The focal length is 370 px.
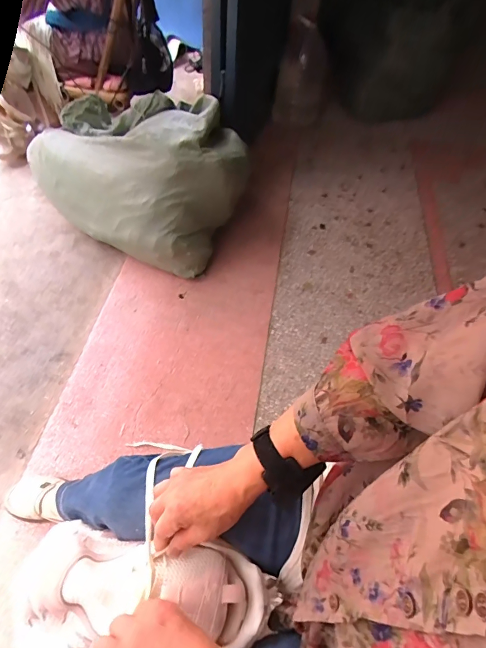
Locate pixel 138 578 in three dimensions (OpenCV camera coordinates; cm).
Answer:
(-10.7, 26.1, 37.5)

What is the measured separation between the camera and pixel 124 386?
97.2 centimetres

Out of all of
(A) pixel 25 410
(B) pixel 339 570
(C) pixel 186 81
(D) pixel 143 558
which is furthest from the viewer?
(C) pixel 186 81

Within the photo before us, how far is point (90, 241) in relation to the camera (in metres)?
1.297

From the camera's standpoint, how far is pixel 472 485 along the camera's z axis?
0.205m

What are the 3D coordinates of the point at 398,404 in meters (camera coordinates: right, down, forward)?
(0.128, 0.066, 0.300)

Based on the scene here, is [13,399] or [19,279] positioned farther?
[19,279]

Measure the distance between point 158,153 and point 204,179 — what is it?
0.452 ft

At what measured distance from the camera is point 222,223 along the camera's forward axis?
1206 millimetres

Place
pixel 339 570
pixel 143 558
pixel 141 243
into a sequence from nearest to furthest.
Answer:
pixel 339 570, pixel 143 558, pixel 141 243

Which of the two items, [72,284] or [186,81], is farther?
[186,81]

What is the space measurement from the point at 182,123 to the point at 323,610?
1093 mm

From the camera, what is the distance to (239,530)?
413 mm

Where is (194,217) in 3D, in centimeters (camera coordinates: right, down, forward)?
(-14.3, -31.7, 108.2)

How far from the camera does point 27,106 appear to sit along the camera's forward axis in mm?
1407

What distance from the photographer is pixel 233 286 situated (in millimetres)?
1199

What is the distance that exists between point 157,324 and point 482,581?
0.993 m

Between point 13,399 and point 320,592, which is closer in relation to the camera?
point 320,592

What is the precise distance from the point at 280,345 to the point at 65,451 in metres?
0.625

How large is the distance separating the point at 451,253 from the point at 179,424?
47.40 inches

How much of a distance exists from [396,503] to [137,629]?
24.0 cm

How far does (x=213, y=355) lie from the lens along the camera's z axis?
1044 mm

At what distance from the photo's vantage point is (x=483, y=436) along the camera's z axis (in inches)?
8.26
